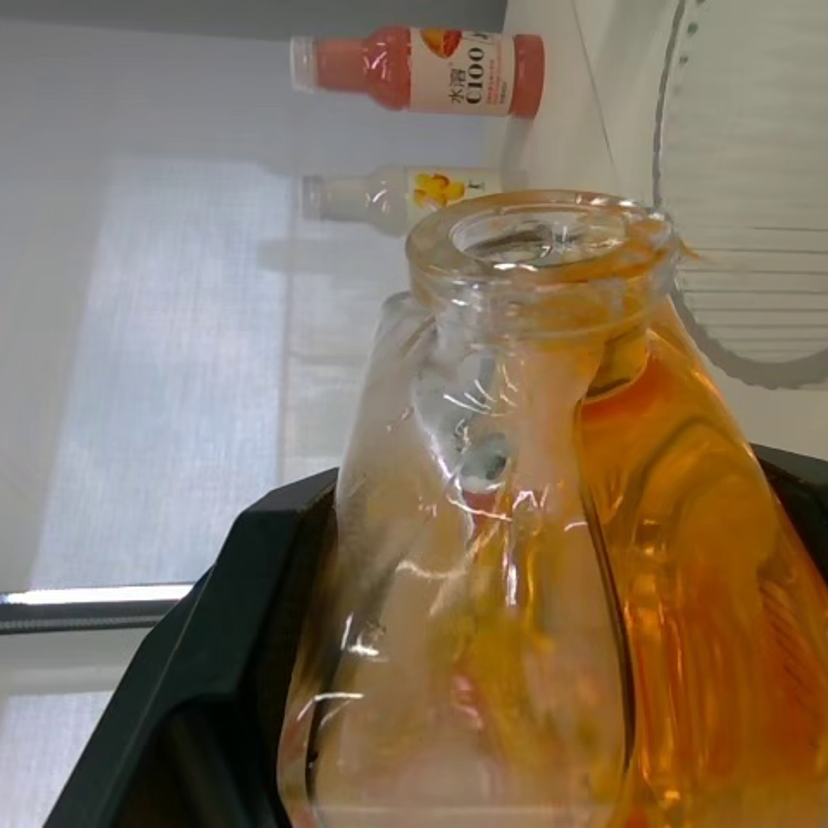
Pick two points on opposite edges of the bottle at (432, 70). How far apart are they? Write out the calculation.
True size ≈ 19.6 cm
Edge pixels: (292, 62), (542, 77)
Size in the image = √((542 − 292)² + (77 − 62)²) = 250 px
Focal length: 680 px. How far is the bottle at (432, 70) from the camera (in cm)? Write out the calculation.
Distance from the camera = focal length × true size / size in the image = 680 × 19.6 / 250 = 53.3 cm
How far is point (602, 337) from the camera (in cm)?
7.8
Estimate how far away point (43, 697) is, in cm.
66.3
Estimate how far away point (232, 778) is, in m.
0.060
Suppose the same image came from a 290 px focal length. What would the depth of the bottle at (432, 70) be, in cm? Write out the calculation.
Distance from the camera = focal length × true size / size in the image = 290 × 19.6 / 250 = 22.7 cm
